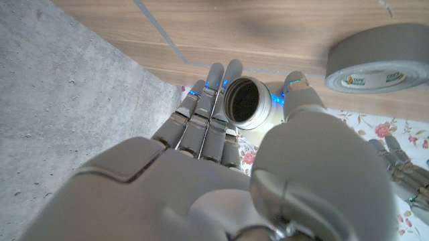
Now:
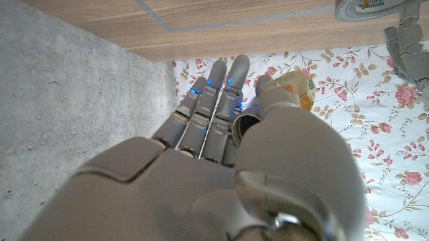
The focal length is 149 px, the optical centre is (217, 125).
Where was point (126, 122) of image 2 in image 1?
[124, 131]
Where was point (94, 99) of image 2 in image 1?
[102, 104]
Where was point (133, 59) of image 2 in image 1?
[147, 77]
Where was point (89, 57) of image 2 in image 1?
[110, 67]
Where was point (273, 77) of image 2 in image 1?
hidden
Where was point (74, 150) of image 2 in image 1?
[67, 146]
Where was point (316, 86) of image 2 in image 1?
hidden
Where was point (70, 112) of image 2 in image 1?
[76, 111]
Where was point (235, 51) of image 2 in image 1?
hidden
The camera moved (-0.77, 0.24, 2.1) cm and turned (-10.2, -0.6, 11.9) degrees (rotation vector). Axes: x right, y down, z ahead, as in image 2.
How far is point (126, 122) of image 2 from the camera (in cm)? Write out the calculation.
Same point in image 1: (124, 131)
Lens distortion: small
With the camera's turn undone = (124, 131) rotated by (10.2, 0.6, -11.9) degrees = (127, 123)
Parallax in x = 127 - 126 = 1 px, too small to triangulate
Depth by eye ≈ 54.5 cm
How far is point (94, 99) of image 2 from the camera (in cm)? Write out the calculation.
Same point in image 1: (102, 104)
Lens distortion: small
With the camera's turn undone = (102, 104) rotated by (10.2, 0.6, -11.9) degrees = (97, 101)
Parallax in x = 97 - 94 = 3 px, too small to triangulate
Depth by eye ≈ 43.1 cm
